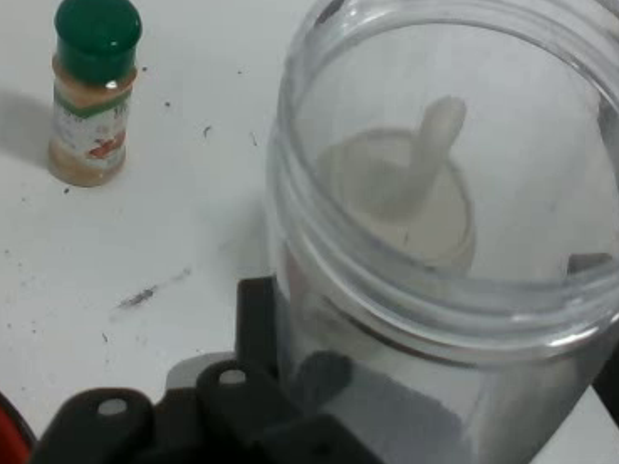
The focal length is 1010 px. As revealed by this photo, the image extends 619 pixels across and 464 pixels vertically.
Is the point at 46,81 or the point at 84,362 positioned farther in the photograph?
the point at 46,81

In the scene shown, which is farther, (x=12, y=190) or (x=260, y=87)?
(x=260, y=87)

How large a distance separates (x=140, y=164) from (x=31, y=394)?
5.21 inches

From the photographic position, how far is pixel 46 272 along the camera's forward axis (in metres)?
0.463

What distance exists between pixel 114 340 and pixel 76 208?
0.237 feet

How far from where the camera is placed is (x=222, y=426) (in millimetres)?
132

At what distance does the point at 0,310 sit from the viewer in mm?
448

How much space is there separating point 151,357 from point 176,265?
5.0 cm

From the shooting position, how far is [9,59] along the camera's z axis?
0.523 m

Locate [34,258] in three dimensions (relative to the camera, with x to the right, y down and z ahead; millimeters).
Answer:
(-127, 12, 465)

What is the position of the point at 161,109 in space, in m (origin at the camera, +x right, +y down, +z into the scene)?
(-0.078, -0.065, 0.529)

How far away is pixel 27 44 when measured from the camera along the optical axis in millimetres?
531

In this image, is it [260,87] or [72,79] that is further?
[260,87]

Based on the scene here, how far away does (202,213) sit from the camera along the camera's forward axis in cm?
50.0

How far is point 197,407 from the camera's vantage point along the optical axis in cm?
14.2

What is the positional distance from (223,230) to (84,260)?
7.0cm

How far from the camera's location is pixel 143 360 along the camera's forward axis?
45.2 centimetres

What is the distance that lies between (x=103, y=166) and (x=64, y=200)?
2.5cm

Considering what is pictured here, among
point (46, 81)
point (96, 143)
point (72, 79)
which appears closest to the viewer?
point (72, 79)

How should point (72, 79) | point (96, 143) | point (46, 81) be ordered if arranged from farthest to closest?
point (46, 81) → point (96, 143) → point (72, 79)

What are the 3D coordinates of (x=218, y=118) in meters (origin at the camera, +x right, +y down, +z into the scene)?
(-0.048, -0.061, 0.535)

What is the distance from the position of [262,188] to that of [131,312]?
0.326ft

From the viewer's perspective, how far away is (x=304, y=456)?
0.369 feet
